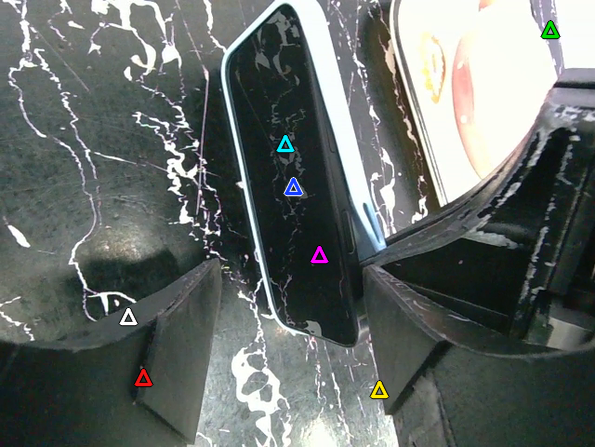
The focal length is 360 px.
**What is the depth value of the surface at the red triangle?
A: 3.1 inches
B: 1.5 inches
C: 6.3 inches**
A

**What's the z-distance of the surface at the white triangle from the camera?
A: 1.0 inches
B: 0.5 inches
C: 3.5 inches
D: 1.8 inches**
C

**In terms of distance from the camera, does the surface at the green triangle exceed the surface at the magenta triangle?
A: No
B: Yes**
B

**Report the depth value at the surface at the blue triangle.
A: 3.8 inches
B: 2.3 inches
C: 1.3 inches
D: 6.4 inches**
D

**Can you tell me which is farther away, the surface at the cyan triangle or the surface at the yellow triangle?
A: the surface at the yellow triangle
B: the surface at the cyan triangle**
A

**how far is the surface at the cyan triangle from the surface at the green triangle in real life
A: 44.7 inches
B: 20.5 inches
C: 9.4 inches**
B

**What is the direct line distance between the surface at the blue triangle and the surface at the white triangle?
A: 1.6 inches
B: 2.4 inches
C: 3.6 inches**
C

